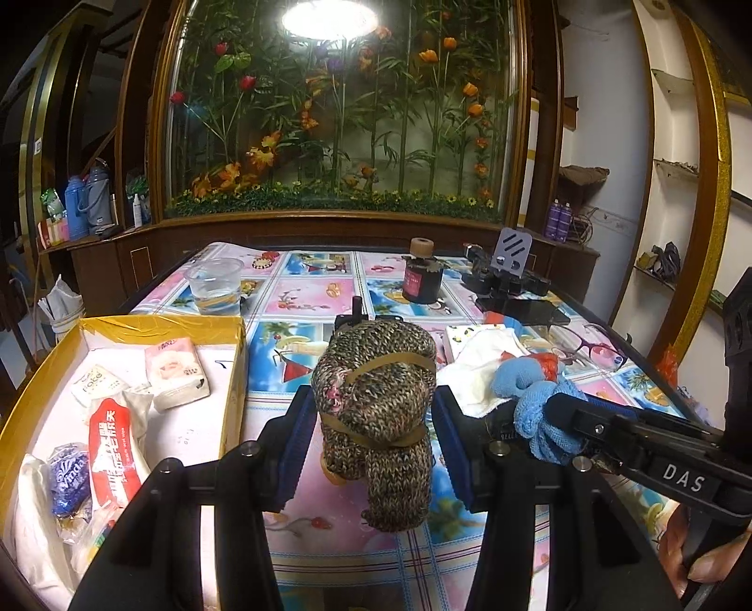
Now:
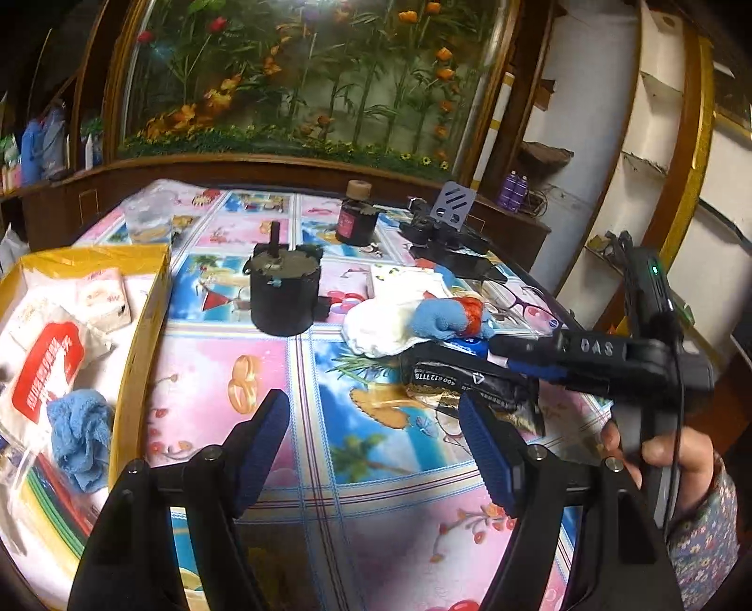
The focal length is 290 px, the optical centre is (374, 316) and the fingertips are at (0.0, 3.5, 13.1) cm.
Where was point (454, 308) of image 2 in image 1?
[532, 366]
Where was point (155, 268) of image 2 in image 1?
[229, 339]
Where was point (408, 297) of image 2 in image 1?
[486, 358]
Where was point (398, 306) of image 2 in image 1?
[479, 369]
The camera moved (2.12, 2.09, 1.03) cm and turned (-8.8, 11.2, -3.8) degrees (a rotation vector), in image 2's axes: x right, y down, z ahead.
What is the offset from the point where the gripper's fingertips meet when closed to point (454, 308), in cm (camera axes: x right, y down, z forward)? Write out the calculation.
Match in image 1: (532, 366)
Lens distortion: too large to triangulate
Depth ≈ 22.9 cm
Right of the camera ≈ 6.5 cm
Down from the camera ≈ -0.7 cm
Offset = (right, down, depth) - fingertips = (6.5, -0.7, 22.9) - (0.0, 3.5, 13.1) = (6.5, -4.2, 9.8) cm
Would the fingertips close on that exact spot? no
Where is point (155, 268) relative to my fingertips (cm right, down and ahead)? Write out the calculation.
Match in image 1: (229, 339)
Lens distortion: too large to triangulate
Depth ≈ 23.3 cm
Right of the camera ≈ -22.7 cm
Down from the camera ≈ -5.0 cm
Offset = (right, down, depth) - fingertips = (-22.7, -5.0, 23.3) - (0.0, 3.5, 13.1) = (-22.7, -8.5, 10.2) cm
Would the fingertips close on that exact spot? no
